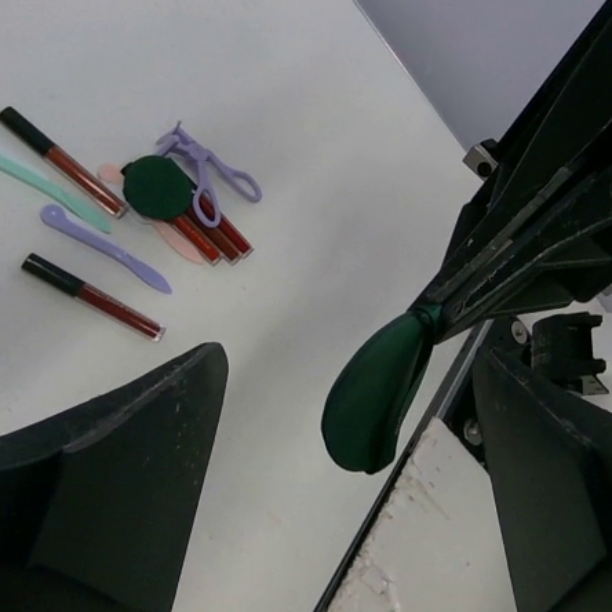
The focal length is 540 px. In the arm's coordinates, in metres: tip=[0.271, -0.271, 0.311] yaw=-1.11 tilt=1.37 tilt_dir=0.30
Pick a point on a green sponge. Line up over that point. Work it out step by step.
Green sponge: pixel (375, 411)
Spot straight below the gripper: (349, 355)
Error right in the picture ≈ 0.006 m
Error up in the picture ≈ -0.015 m
Picture right, in the arm's axes = (cos(yaw), sin(yaw)) = (cos(-1.11), sin(-1.11)) = (0.445, -0.896)
Picture up, in the arm's axes = (-sin(yaw), cos(yaw)) = (0.896, 0.445)
Move = error right × picture right + error up × picture up = 0.006 × (0.445, -0.896) + (-0.015) × (0.896, 0.445) = (-0.011, -0.012) m
Goal = tip + move = (0.271, -0.271) + (-0.011, -0.012) = (0.260, -0.283) m
Length of the move = √((-0.011)² + (-0.012)²) = 0.016 m
Already lined up (within 0.02 m)? 0.016 < 0.02, so yes
